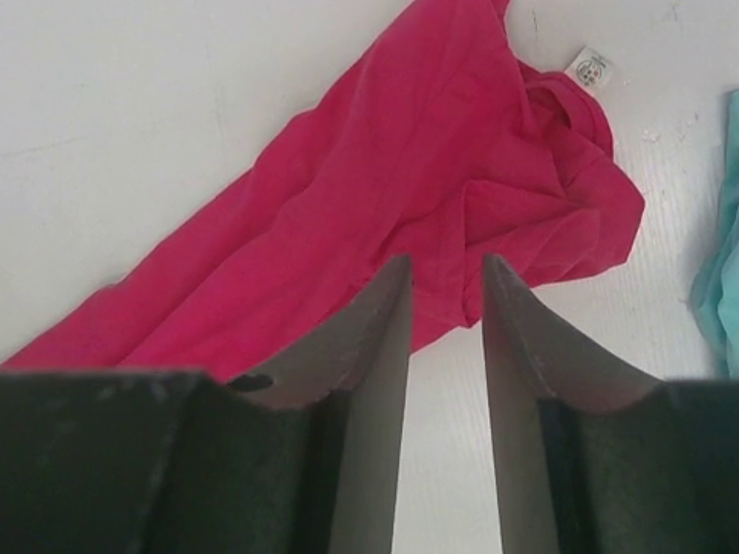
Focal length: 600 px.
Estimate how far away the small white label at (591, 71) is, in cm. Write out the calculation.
True size ≈ 2.4 cm
Endpoints: (575, 57), (604, 82)
Size in pixels = √((604 − 575)² + (82 − 57)²) = 38 px
Depth = focal length × true size ÷ size in pixels = 600 × 2.4 ÷ 38 = 37.9 cm
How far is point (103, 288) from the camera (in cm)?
43.1
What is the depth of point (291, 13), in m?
0.406
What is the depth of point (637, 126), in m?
0.381
